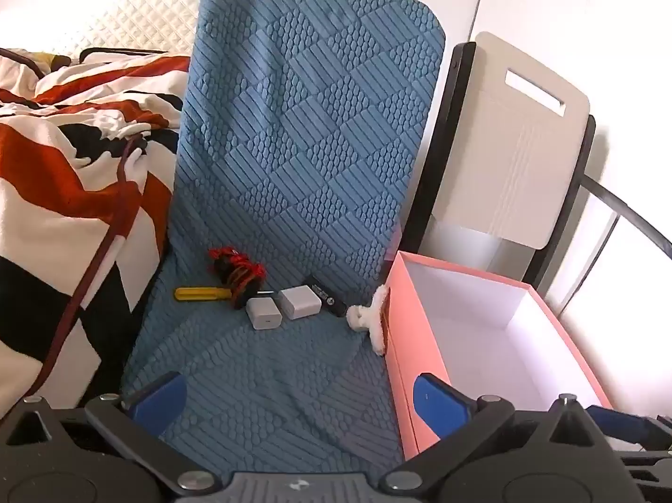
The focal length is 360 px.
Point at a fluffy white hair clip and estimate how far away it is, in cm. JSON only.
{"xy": [362, 318], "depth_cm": 56.2}
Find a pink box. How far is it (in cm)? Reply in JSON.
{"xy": [480, 330], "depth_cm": 63.4}
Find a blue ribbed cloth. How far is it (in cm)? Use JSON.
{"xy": [307, 101], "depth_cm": 48.4}
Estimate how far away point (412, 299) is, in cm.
47.5
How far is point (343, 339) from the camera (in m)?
0.56
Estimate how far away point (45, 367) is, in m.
0.24
